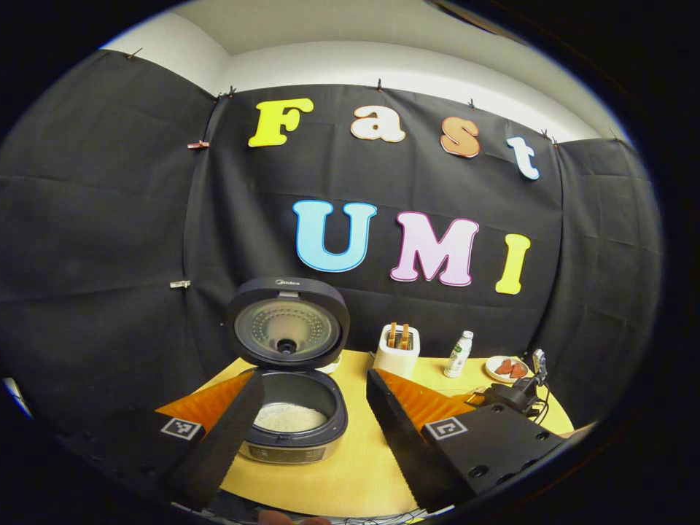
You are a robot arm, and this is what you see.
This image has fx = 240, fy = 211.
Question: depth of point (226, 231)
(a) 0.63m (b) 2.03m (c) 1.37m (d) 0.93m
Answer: d

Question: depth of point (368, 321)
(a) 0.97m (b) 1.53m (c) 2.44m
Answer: a

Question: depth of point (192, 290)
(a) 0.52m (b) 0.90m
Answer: b

